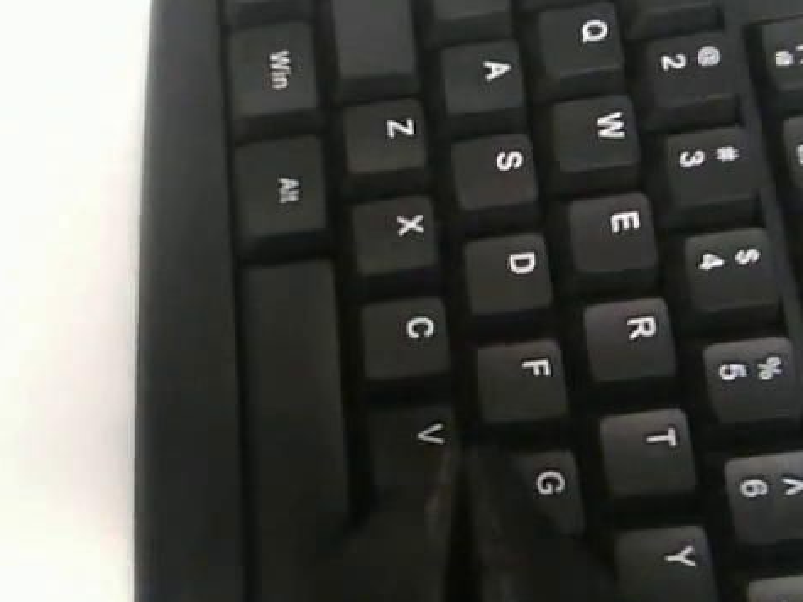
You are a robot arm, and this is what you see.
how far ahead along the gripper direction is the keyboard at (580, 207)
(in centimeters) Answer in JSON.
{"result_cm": 4.5}
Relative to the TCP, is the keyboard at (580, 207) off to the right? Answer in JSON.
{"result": true}
